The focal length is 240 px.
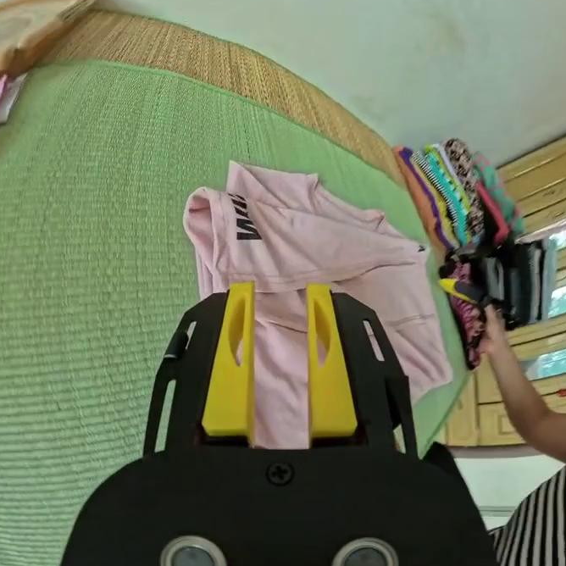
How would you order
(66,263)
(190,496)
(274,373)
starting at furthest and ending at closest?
1. (274,373)
2. (66,263)
3. (190,496)

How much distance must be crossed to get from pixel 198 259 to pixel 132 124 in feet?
0.622

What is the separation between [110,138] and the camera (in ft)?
0.626

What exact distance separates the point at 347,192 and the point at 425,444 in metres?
0.529

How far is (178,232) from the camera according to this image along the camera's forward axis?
0.711 ft

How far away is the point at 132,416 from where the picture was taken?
0.480ft

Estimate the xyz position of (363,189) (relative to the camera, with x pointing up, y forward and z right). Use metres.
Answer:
(0.214, 0.506, 0.182)

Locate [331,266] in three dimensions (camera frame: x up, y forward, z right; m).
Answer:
(0.023, 0.328, 0.068)

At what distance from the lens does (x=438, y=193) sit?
0.709m

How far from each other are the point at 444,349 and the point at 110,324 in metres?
0.642

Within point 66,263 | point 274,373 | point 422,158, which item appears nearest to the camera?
point 66,263

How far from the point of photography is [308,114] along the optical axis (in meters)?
0.472

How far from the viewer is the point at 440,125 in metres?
0.753

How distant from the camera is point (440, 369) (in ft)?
1.484

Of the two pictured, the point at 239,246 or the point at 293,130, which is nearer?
the point at 239,246

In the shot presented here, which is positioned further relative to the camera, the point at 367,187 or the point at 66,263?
the point at 367,187

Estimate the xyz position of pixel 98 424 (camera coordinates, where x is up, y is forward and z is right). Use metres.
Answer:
(-0.105, 0.128, -0.141)

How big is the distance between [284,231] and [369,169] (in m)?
0.438

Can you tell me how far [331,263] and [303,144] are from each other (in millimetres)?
248

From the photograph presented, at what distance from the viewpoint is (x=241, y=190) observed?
0.269 metres

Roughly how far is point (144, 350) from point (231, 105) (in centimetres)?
37.5

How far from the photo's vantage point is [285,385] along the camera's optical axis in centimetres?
22.0
